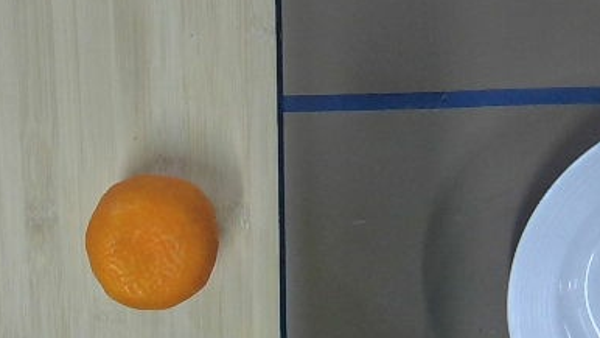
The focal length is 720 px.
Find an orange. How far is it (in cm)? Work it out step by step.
Location: (153, 242)
Endpoints: (153, 175), (153, 309)
Size in the image = 309 - 175 = 134 px
Actual size ≈ 6.2 cm
Distance = focal length × actual size / size in the image = 720 × 6.2 / 134 = 33.3 cm
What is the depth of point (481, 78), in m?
0.38
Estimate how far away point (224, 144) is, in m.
0.38
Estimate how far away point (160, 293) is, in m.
0.33
